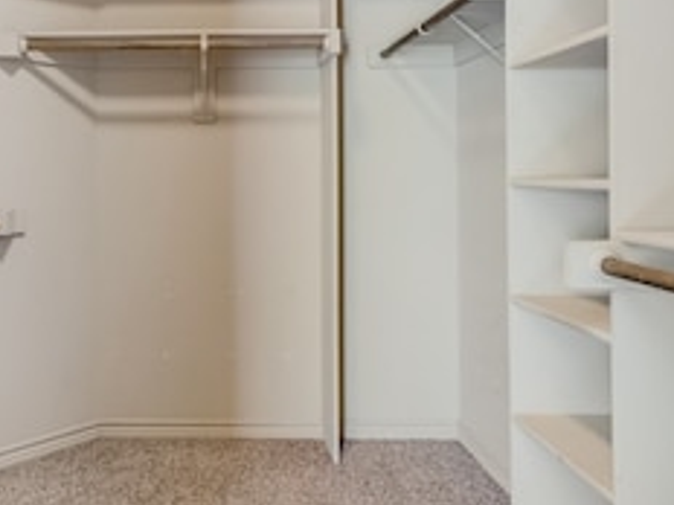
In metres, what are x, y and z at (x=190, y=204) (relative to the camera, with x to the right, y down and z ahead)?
(-0.62, -0.20, 2.78)

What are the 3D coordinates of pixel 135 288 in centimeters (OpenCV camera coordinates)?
(-85, 14, 277)

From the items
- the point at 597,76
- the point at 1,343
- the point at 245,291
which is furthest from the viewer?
the point at 245,291

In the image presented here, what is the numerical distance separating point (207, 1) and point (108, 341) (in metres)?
1.44

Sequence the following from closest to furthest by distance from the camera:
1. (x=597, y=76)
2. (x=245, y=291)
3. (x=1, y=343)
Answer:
1. (x=597, y=76)
2. (x=1, y=343)
3. (x=245, y=291)

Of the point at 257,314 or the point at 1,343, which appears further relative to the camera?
the point at 257,314

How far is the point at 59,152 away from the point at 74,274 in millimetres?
487

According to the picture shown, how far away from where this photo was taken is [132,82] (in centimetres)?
265

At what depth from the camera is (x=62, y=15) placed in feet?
8.11

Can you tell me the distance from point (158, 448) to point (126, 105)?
136 cm

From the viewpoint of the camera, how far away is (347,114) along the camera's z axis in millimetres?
2865

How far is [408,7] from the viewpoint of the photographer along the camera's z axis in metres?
2.85

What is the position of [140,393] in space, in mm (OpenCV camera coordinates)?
(-828, 564, 2812)

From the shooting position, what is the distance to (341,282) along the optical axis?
2.70 m

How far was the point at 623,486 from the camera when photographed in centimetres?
150

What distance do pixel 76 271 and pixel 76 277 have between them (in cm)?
2

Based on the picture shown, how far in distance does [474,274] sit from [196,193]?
1122 mm

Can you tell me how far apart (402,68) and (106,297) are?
152 centimetres

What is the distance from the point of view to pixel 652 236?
136cm

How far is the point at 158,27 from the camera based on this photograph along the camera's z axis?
2.66m

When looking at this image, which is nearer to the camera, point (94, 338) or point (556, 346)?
point (556, 346)

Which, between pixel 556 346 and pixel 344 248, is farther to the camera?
pixel 344 248

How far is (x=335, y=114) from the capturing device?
2479 millimetres
